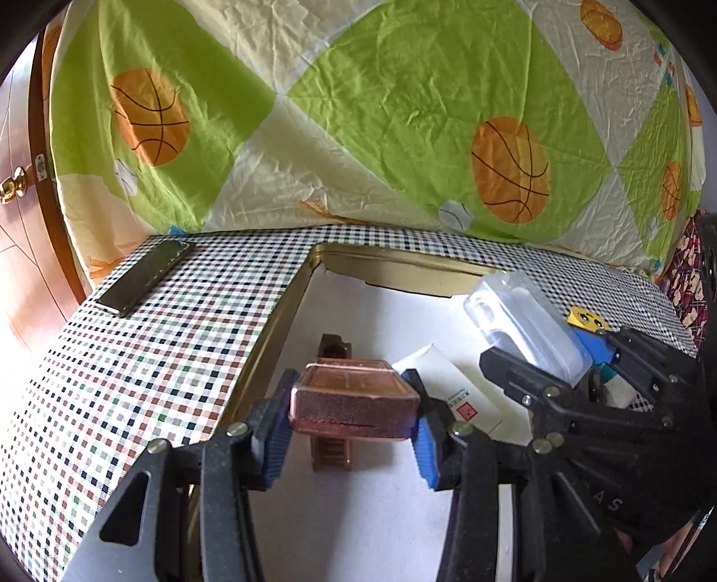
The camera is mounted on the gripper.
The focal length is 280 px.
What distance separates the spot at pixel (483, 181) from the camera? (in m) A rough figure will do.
I'd say 0.34m.
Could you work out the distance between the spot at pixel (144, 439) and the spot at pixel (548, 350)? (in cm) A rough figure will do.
Somewhere around 26cm.
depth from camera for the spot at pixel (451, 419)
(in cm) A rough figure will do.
Estimated at 8cm.
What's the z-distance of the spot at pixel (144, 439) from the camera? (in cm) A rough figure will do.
I'd estimate 13cm.
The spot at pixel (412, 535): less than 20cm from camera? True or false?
True
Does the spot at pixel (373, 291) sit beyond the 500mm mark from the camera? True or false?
False
